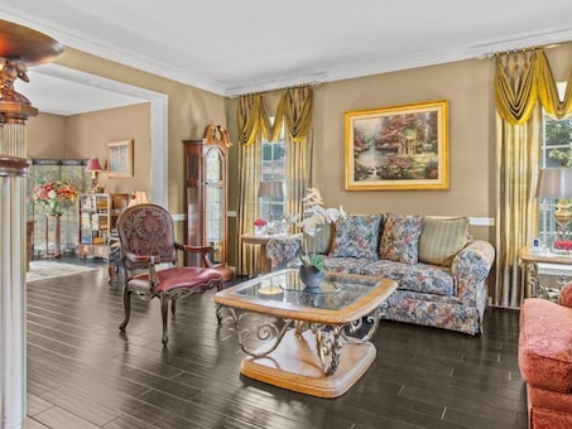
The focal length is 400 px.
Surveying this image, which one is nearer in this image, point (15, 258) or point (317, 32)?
point (15, 258)

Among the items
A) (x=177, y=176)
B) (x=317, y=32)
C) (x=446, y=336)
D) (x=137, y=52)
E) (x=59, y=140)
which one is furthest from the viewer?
(x=59, y=140)

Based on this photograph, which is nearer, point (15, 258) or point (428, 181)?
point (15, 258)

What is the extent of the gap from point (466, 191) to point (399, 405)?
274 cm

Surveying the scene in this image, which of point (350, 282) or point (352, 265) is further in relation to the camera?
point (352, 265)

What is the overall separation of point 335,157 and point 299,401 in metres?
3.37

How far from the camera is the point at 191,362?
294cm

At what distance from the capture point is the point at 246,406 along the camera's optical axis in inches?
92.2

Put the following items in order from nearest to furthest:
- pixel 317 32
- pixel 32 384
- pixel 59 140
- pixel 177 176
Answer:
pixel 32 384
pixel 317 32
pixel 177 176
pixel 59 140

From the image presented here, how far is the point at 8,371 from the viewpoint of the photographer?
1212 mm

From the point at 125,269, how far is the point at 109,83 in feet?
6.98

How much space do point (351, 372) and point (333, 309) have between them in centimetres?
46

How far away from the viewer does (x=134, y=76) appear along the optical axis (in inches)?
186

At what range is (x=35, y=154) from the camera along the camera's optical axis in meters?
7.75

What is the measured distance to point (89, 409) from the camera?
2.38 metres

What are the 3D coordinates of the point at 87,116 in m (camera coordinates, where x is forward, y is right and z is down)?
(7.80, -3.74, -1.87)

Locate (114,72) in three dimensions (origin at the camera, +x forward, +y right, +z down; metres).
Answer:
(4.50, -1.89, -1.58)

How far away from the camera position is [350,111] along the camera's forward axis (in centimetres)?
493

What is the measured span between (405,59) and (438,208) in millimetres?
1774

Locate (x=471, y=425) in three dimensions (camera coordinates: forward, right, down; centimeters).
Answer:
(206, 97, 110)

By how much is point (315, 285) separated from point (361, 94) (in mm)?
2952

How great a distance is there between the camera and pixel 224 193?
18.7ft

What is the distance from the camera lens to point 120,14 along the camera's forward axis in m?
3.62
